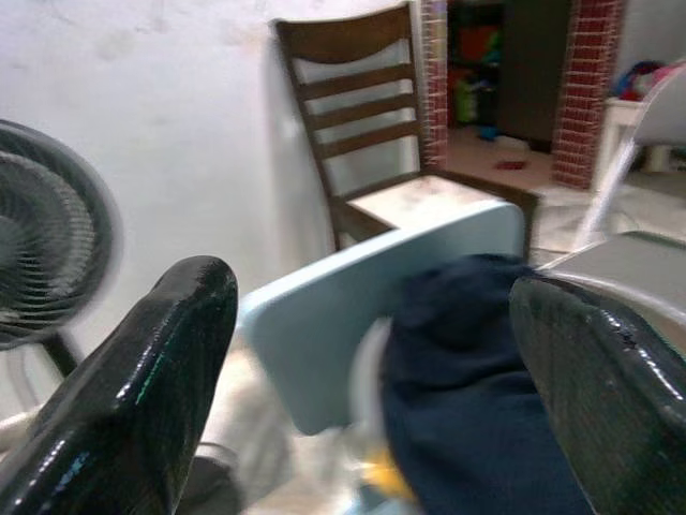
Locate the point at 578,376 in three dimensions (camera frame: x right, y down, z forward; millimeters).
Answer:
(41, 21, 76)

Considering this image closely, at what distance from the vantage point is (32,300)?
0.519m

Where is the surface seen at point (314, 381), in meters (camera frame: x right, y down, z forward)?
(-0.033, 0.141, 0.486)

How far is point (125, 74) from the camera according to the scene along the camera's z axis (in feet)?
3.054

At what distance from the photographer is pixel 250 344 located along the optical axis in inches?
17.52

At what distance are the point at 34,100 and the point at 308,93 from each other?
586 millimetres

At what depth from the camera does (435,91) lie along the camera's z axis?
4.441 ft

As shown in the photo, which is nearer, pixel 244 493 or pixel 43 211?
pixel 43 211

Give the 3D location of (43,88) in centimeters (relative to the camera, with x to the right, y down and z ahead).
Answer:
(-60.3, -33.5, 87.3)

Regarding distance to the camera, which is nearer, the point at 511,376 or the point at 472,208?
the point at 511,376

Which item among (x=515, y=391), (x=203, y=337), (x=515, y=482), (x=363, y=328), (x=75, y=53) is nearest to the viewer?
(x=203, y=337)

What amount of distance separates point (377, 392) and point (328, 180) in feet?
2.769

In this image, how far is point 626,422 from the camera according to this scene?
6.4 centimetres

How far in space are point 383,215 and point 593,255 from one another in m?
0.454

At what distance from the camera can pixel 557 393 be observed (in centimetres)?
8.3

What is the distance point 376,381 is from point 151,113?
34.08 inches

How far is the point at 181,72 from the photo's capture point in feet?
3.226

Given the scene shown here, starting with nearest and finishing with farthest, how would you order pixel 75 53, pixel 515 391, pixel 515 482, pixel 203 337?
pixel 203 337, pixel 515 482, pixel 515 391, pixel 75 53

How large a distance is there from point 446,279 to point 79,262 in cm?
45.1

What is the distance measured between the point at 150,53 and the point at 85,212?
569 millimetres

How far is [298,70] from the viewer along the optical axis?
1.094 metres

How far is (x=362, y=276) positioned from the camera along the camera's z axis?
18.93 inches

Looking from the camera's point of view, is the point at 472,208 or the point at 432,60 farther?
the point at 432,60
